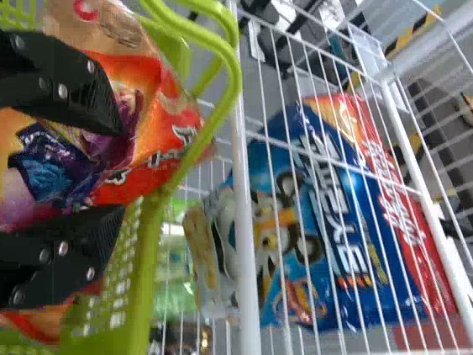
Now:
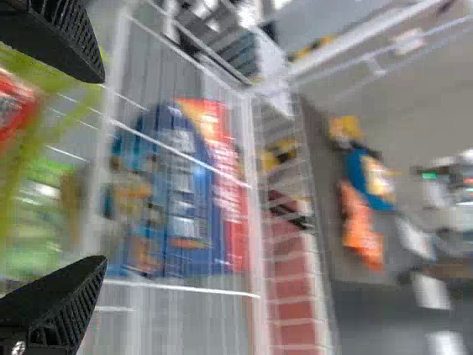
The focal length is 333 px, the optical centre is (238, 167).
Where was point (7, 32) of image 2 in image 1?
on the gripper
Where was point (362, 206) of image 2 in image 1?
out of view
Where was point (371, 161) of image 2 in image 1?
out of view
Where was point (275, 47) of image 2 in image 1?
[369, 39]
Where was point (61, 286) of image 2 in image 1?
on the gripper
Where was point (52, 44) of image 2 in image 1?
on the gripper
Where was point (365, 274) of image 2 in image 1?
out of view
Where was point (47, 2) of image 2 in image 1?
on the gripper
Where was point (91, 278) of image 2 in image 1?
on the gripper
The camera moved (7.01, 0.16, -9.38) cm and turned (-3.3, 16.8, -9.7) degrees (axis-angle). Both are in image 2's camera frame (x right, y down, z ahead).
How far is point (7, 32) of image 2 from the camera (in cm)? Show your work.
Same point in image 1: it moves with the camera, so can't triangulate
Estimated depth ≈ 10.9 cm
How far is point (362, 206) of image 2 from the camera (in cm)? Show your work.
Same point in image 1: out of view, so can't triangulate
Estimated depth ≈ 140.2 cm
